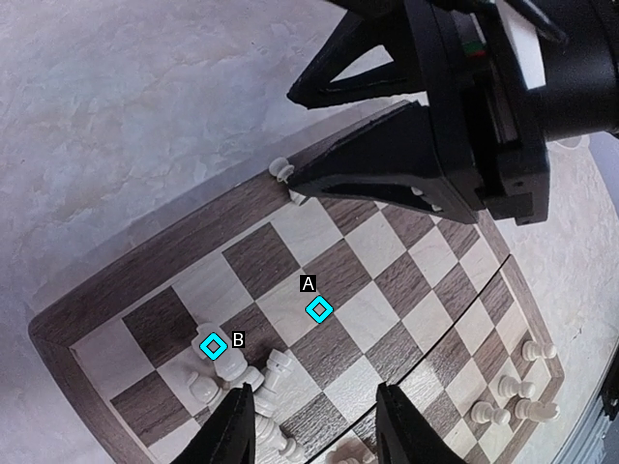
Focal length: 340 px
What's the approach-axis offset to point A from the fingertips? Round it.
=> 3 inches
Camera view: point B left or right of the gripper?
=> Left
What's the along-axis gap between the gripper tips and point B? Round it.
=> 2 inches
